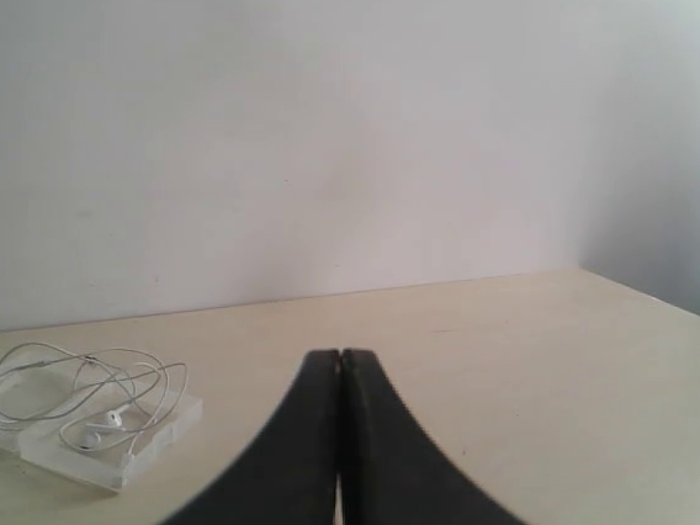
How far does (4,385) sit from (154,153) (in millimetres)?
273

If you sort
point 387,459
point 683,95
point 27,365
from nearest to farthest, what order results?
point 387,459 → point 27,365 → point 683,95

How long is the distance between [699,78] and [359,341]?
2.637 feet

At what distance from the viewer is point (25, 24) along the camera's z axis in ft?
1.854

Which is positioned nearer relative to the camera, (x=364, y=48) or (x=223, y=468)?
(x=223, y=468)

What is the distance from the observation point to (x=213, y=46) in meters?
0.650

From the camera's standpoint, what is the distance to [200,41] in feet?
2.108

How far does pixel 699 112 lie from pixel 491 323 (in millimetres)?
637

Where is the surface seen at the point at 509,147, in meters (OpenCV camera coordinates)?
(0.239, -0.173, 0.908)

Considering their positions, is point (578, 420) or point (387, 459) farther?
point (578, 420)

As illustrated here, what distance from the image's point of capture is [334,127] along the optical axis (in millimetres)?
754

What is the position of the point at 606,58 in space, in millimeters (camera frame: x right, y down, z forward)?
(392, -312, 925)

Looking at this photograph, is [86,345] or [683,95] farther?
[683,95]

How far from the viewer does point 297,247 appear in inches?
31.28

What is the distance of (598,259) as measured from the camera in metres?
1.134

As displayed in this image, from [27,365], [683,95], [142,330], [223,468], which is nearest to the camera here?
[223,468]

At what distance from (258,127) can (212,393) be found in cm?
31.1

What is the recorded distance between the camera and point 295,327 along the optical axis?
74.2 cm

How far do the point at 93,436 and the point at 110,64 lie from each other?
1.191 feet

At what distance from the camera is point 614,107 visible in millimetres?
985

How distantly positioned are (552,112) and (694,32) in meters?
0.311

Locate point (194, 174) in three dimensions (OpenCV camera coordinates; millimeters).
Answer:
(-180, -102, 693)

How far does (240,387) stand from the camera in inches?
23.54
